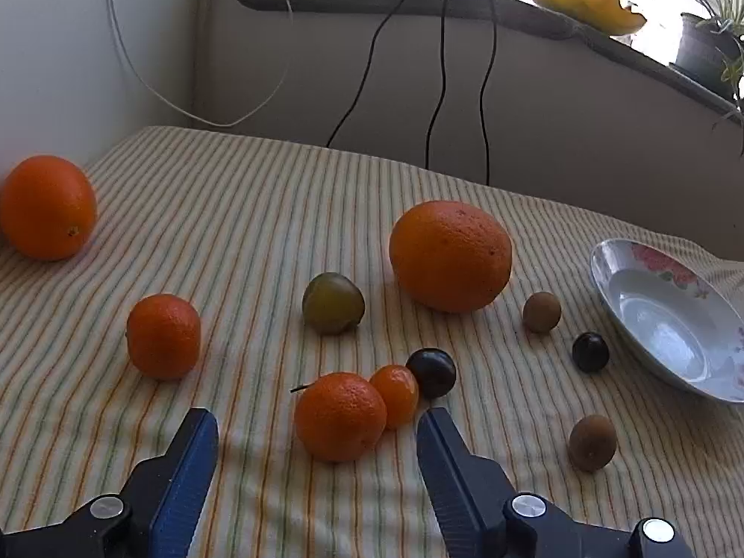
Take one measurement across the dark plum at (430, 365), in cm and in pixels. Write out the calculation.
Actual span ≈ 2.5 cm
Opposite edges: (422, 348), (445, 394)
Apparent span = √((445 − 422)² + (394 − 348)²) = 51 px
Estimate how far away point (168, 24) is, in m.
0.413
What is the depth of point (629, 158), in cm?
51.4
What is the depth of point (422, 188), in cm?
37.9
